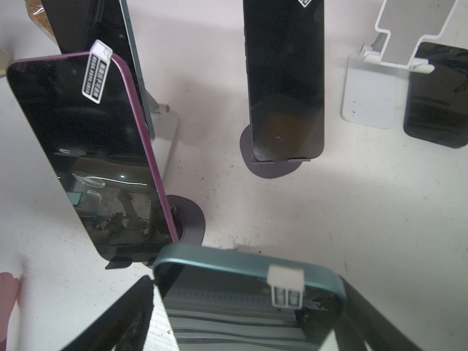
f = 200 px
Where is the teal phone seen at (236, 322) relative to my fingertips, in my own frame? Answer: Left by 0.2 cm, down by 0.4 cm, back by 1.3 cm.
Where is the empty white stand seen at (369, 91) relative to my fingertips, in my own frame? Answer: Right by 18.0 cm, up by 5.9 cm, forward by 22.7 cm.
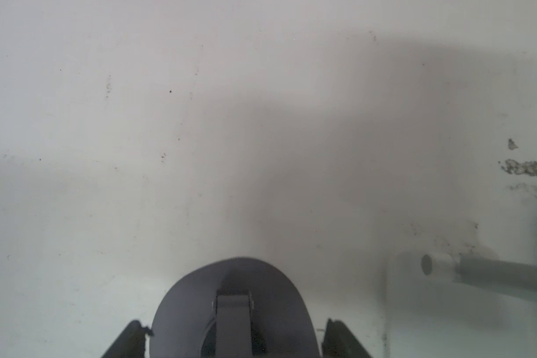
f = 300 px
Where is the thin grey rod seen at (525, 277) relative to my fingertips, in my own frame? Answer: Right by 10.1 cm, up by 0.9 cm, forward by 1.2 cm.
